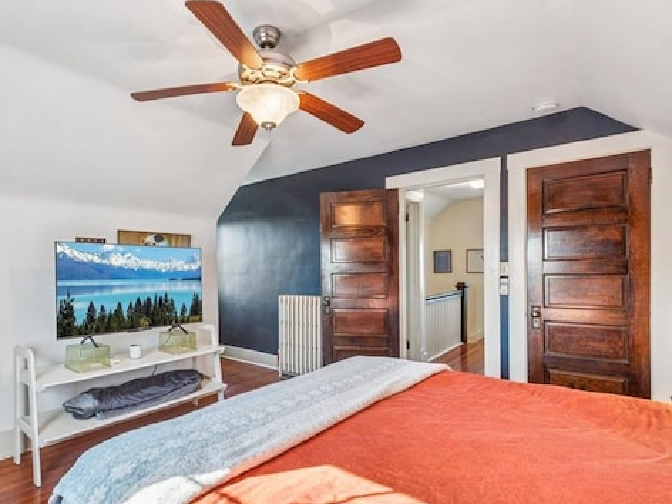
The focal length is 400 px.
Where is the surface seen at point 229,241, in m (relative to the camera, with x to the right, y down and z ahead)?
(-1.50, -0.15, 5.48)

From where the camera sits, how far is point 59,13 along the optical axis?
5.53 ft

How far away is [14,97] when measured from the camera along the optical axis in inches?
83.9

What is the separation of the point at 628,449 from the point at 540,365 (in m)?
1.86

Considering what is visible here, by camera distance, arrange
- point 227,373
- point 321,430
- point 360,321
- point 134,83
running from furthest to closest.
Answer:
point 227,373 > point 360,321 > point 134,83 > point 321,430

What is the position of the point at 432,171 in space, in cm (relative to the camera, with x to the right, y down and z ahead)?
(84, -72, 369)

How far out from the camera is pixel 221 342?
5568 millimetres

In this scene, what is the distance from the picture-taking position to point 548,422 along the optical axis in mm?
1628

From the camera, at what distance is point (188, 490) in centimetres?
103

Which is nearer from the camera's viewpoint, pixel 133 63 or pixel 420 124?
pixel 133 63

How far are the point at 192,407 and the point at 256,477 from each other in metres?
2.75

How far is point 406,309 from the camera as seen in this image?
466 centimetres

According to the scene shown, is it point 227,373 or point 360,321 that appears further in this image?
point 227,373

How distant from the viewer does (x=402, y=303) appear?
3.88 metres

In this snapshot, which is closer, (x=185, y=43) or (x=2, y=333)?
(x=185, y=43)

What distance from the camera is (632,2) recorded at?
1.59 metres

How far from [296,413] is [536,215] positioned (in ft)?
8.15

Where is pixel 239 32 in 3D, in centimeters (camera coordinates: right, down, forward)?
(-36, -81, 145)

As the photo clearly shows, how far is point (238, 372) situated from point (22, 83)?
3.59 metres

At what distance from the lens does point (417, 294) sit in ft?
15.5

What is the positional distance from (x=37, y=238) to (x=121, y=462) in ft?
7.81

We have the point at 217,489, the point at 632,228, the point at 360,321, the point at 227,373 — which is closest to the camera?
the point at 217,489

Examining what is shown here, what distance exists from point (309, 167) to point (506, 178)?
2087mm
